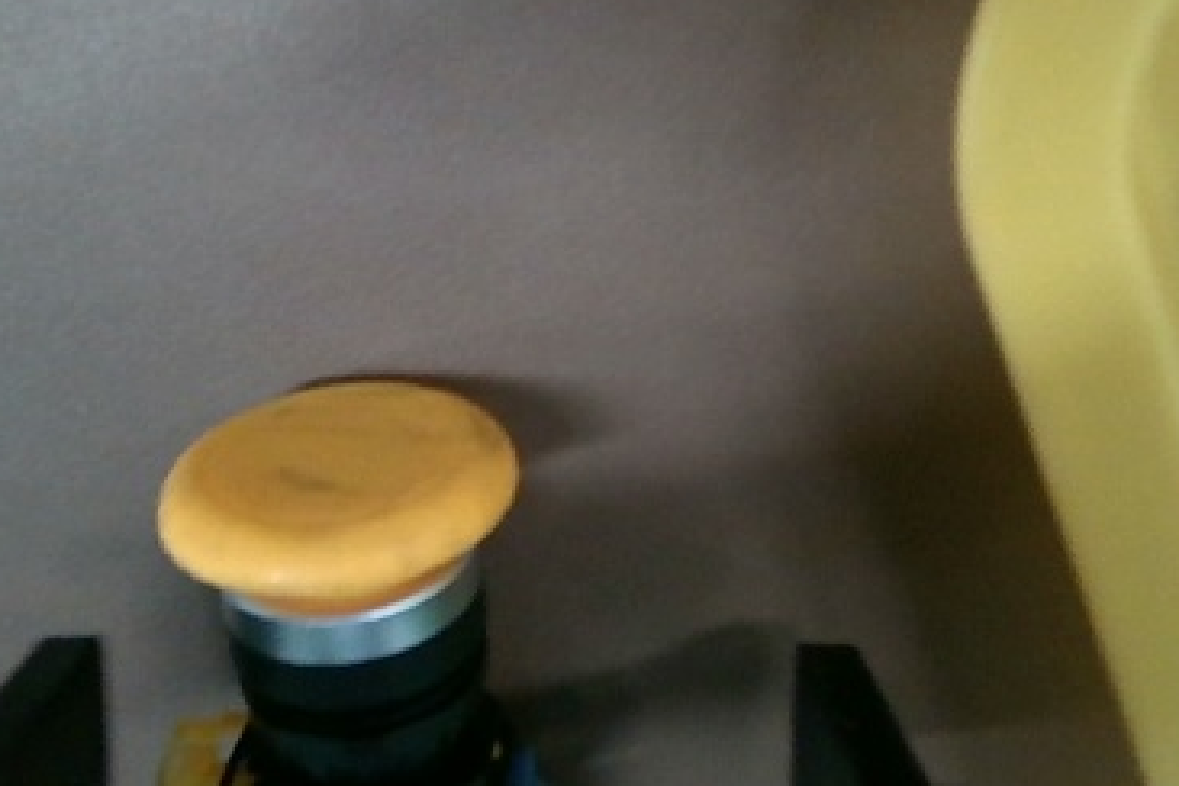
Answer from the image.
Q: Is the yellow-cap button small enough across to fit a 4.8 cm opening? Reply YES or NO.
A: YES
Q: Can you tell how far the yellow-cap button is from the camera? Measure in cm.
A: 12.7 cm
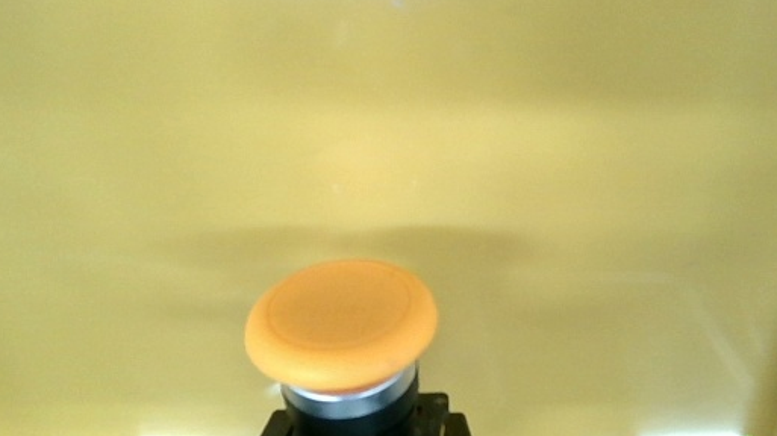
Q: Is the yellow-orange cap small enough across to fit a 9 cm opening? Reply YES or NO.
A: YES
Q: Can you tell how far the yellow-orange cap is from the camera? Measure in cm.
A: 12.4 cm
